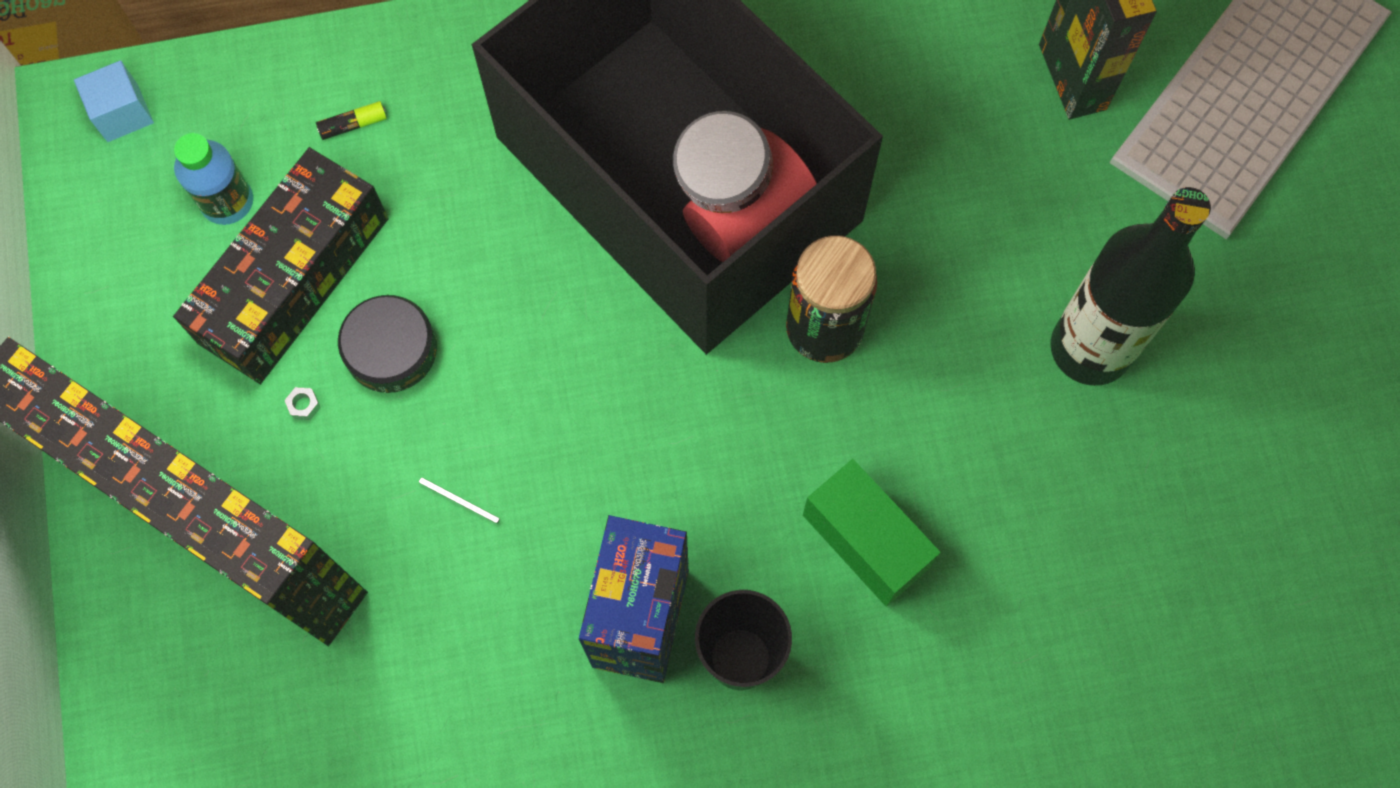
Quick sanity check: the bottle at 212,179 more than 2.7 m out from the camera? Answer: no
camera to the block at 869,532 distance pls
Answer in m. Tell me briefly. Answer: 1.29 m or so.
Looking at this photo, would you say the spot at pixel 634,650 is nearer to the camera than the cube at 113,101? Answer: yes
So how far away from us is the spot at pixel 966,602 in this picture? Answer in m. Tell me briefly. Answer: About 1.34 m from the camera.
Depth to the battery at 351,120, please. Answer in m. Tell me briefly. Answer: Close to 1.47 m.
